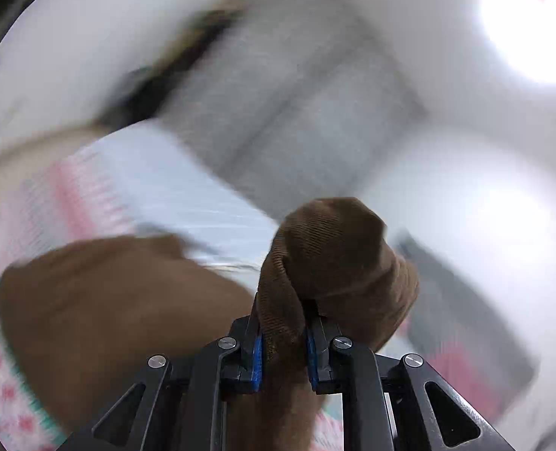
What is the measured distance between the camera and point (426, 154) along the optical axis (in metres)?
2.21

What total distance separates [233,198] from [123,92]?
1.42 metres

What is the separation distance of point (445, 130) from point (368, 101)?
1.10 m

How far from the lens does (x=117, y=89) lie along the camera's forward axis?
130.4 centimetres

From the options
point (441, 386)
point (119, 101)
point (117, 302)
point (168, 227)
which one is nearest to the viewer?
point (441, 386)

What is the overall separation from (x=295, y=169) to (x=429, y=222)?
1.41 metres

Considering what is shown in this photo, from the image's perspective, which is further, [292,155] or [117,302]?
[292,155]

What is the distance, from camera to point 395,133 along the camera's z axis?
2.41m

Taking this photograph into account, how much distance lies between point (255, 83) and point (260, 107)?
0.23 meters

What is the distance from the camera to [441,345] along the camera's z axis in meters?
1.12

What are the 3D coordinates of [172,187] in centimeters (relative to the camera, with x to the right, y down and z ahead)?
(-32.3, -12.0, 66.1)

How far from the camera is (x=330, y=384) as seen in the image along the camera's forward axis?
2.42 inches

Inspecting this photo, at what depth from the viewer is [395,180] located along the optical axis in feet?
7.83

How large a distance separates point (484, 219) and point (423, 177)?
84.8 centimetres

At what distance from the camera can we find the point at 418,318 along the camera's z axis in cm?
136.6

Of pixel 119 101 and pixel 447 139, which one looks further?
pixel 447 139

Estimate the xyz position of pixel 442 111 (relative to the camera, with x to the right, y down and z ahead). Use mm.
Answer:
(1985, -1438, 2080)

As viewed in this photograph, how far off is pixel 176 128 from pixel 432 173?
2536 millimetres

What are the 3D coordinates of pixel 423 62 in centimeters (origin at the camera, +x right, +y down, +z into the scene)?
(149.9, -177.0, 165.6)

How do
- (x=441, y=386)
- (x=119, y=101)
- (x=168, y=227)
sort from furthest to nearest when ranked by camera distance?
(x=119, y=101)
(x=168, y=227)
(x=441, y=386)

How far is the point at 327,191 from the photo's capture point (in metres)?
2.50

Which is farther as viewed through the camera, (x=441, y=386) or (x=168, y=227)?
(x=168, y=227)

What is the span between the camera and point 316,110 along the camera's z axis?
2.04 m
